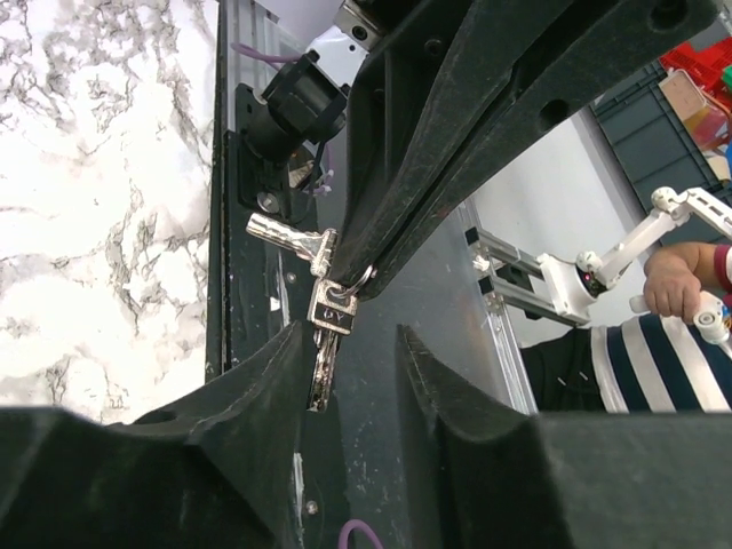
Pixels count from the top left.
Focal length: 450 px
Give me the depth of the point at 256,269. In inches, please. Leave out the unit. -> 19.3
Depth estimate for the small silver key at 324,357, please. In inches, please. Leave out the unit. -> 5.5
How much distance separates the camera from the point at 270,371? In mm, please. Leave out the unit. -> 101
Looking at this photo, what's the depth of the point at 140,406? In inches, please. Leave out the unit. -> 13.7
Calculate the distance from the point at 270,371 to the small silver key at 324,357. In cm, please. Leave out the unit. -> 3.9
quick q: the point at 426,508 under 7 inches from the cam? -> yes
